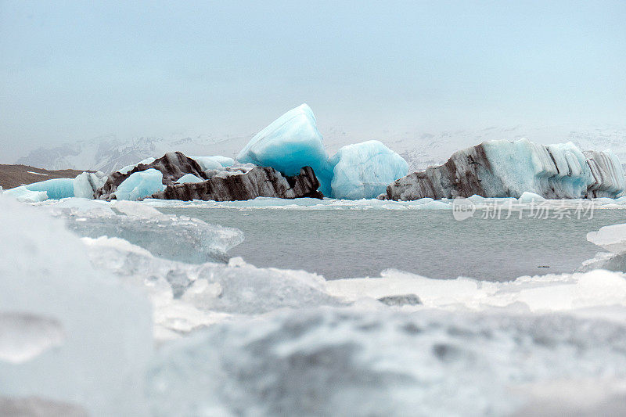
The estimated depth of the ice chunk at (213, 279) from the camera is 3.8 m.
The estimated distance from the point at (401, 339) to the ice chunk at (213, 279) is 1.3 m.
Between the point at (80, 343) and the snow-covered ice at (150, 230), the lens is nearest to the point at (80, 343).
